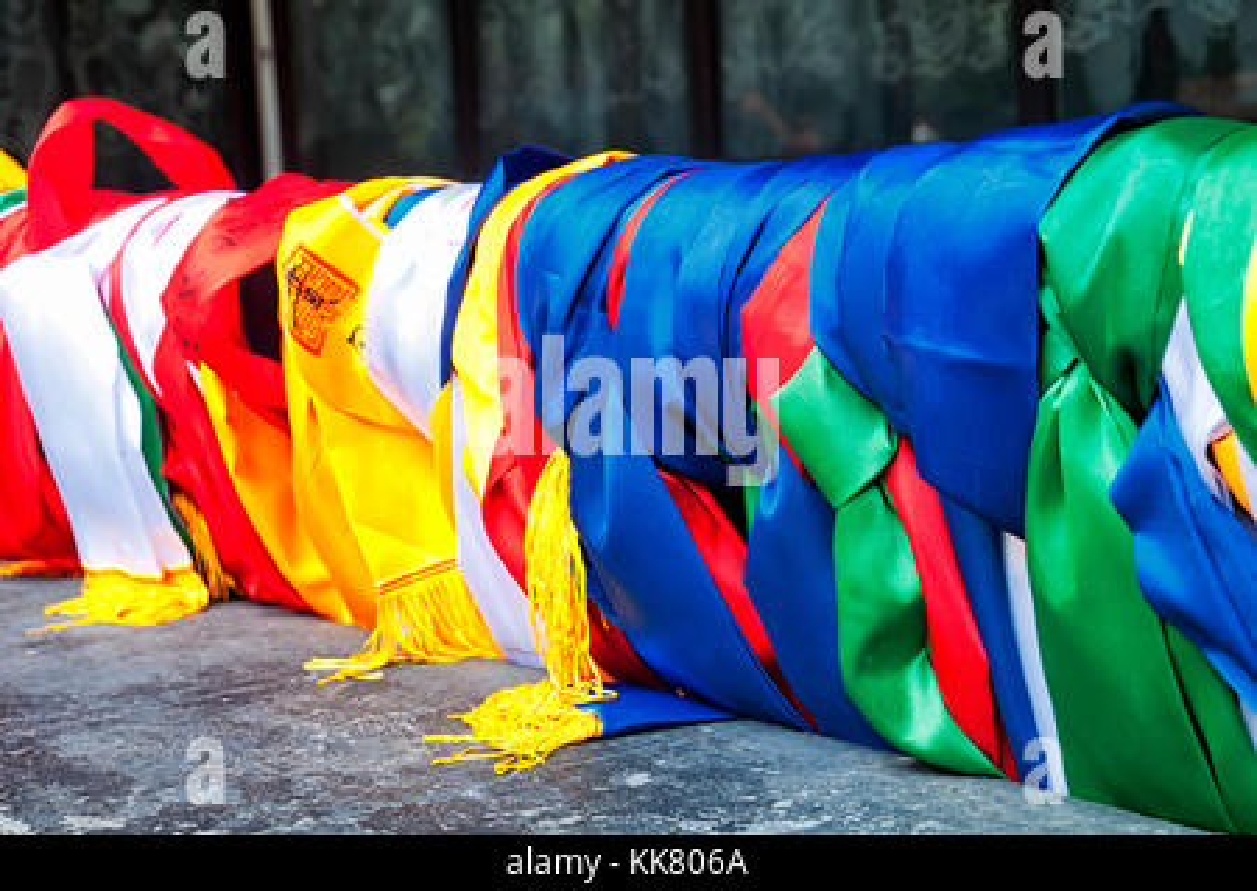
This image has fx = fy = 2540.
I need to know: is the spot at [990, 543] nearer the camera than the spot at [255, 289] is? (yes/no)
Yes
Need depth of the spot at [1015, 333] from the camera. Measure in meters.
1.67 m
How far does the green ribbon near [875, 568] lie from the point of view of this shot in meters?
1.76 m
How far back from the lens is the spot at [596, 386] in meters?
1.95 m
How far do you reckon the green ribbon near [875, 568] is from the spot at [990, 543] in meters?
0.09 m
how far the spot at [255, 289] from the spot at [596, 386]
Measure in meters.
0.53 m
